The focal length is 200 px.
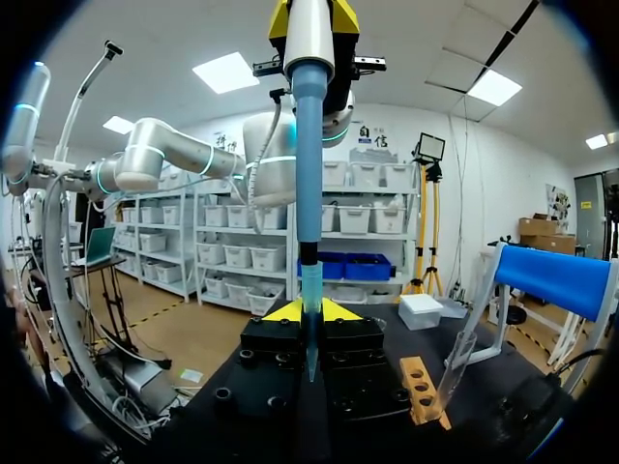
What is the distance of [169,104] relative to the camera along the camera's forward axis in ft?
6.548

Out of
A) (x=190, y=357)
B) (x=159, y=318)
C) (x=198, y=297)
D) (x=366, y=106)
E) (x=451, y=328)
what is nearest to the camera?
(x=451, y=328)

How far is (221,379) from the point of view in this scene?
10.74 inches

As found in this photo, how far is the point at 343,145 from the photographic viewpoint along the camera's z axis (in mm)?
2345

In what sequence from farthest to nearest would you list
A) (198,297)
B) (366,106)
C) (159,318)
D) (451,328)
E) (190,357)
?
(366,106), (198,297), (159,318), (190,357), (451,328)

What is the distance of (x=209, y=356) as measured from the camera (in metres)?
1.192

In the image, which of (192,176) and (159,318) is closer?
(159,318)

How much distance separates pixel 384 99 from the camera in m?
2.145

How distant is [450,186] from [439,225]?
0.538m

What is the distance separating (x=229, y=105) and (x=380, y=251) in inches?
110.71

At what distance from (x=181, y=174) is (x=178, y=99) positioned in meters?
1.128

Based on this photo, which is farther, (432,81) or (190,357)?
(432,81)

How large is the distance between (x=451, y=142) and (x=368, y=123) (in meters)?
1.178

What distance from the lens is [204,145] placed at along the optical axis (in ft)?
1.698

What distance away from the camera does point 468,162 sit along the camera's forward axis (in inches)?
82.73

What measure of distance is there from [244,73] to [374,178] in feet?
5.858

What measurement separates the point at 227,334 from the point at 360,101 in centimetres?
306.2

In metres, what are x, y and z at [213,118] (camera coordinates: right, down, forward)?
(-1.599, -1.708, 2.646)

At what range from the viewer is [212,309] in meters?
1.996

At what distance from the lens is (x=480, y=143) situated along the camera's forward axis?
6.748 feet

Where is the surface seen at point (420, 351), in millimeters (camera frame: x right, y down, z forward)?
(253, 299, 368)

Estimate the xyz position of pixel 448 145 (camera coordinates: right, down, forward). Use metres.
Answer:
(1.794, -1.067, 2.134)
